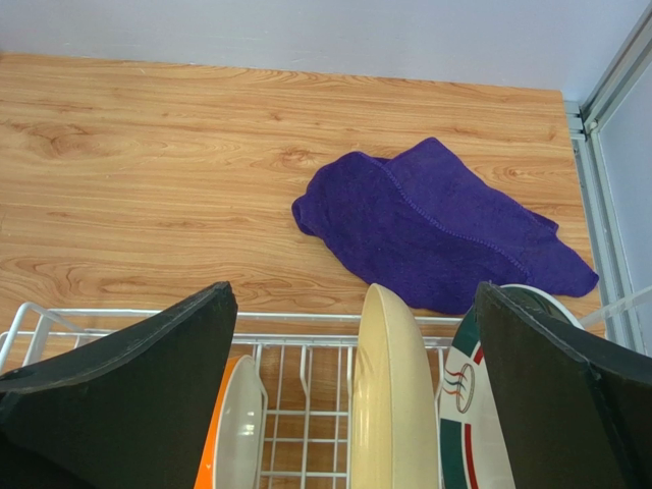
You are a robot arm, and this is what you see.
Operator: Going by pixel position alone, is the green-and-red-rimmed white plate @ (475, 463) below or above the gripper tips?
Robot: below
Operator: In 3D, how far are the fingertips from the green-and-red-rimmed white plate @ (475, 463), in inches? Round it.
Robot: 10
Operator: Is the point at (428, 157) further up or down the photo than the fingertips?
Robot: up
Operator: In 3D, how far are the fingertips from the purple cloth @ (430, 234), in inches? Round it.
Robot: 14
